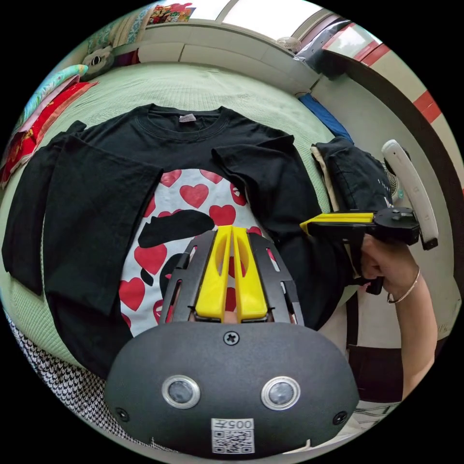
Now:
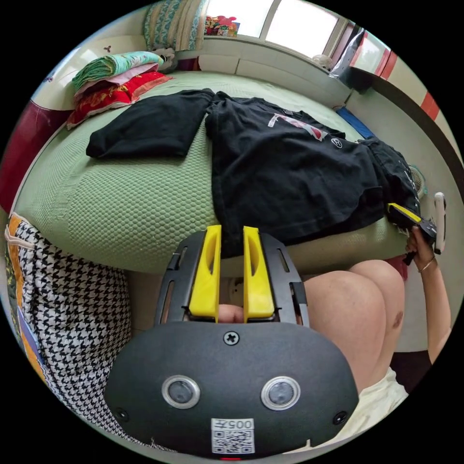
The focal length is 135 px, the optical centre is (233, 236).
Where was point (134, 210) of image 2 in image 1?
out of view
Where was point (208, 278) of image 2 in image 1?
moved
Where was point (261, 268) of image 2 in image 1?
moved
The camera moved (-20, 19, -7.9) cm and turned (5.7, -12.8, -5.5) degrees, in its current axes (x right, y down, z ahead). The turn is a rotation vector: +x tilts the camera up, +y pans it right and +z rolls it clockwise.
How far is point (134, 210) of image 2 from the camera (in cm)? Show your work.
Match in image 1: out of view, so can't triangulate
Depth ≈ 15.2 cm
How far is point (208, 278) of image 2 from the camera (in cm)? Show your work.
Match in image 1: it moved, so can't triangulate
Depth ≈ 7.8 cm
